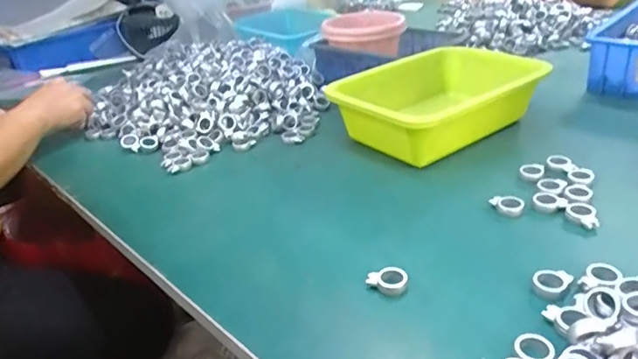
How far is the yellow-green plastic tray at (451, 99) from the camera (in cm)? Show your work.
Opposite edges: (348, 134), (552, 66)
True size ≈ 29.5 cm
Size in pixels = √((552 − 348)² + (134 − 66)²) = 215 px
Focal length ≈ 490 px
Distance from the camera = focal length × true size / size in pixels = 490 × 29.5 / 215 = 67.2 cm
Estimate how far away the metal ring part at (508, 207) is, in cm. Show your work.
Opposite edges: (488, 201), (523, 209)
True size ≈ 3.7 cm
Size in pixels = √((523 − 488)² + (209 − 201)²) = 36 px
Distance from the camera = focal length × true size / size in pixels = 490 × 3.7 / 36 = 50.4 cm
